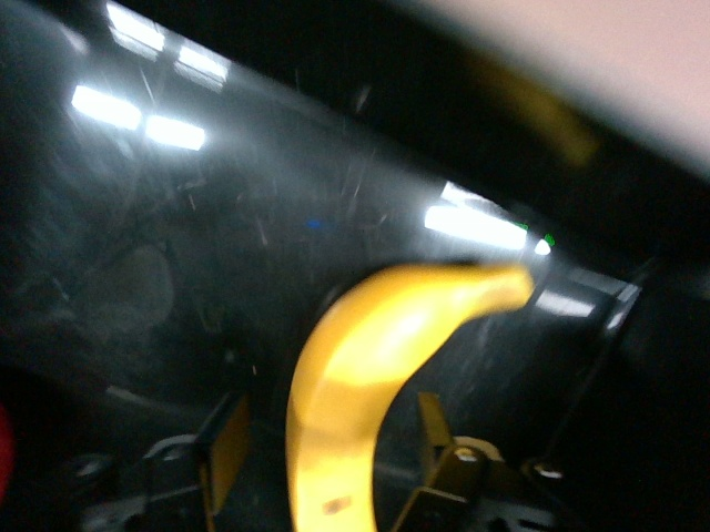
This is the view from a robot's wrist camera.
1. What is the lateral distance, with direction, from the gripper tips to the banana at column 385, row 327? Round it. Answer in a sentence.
Seen from the wrist camera, the banana at column 385, row 327 is offset from the fingertips by 2 centimetres right.
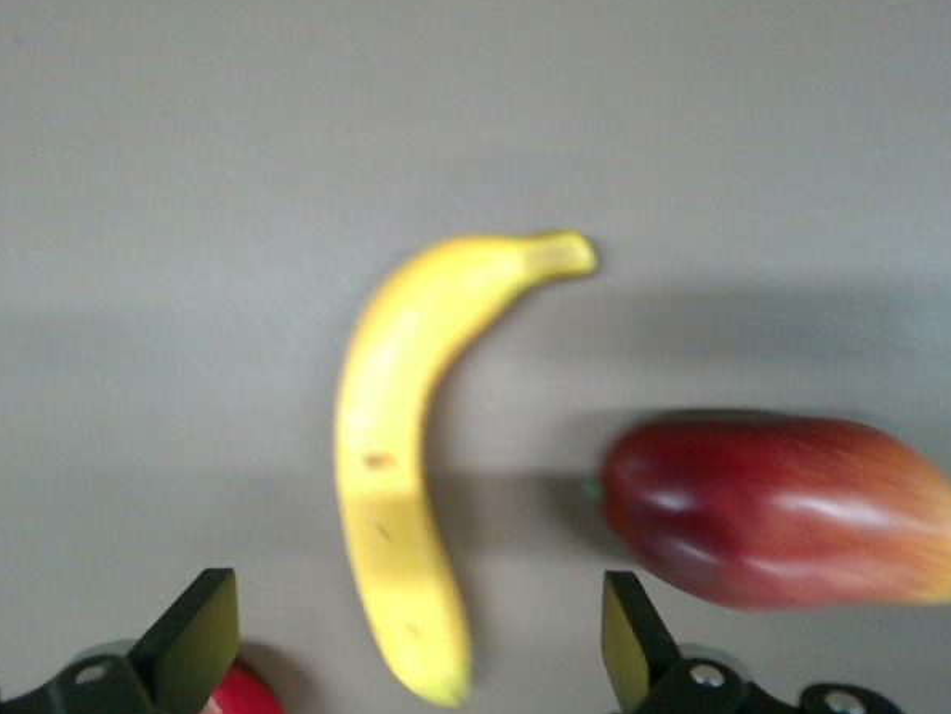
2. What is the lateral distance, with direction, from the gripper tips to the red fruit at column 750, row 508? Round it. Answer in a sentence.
Seen from the wrist camera, the red fruit at column 750, row 508 is offset from the fingertips by 10 centimetres right.
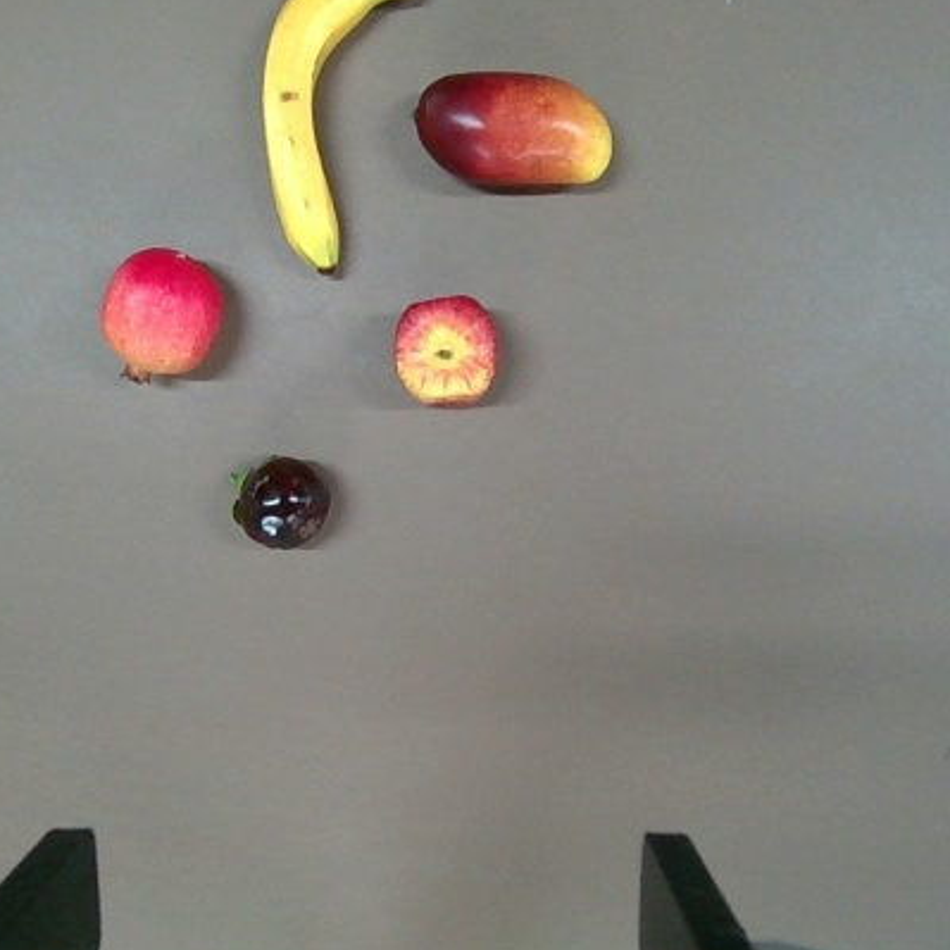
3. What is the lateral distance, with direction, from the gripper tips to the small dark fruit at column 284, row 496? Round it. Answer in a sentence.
Seen from the wrist camera, the small dark fruit at column 284, row 496 is offset from the fingertips by 8 centimetres left.
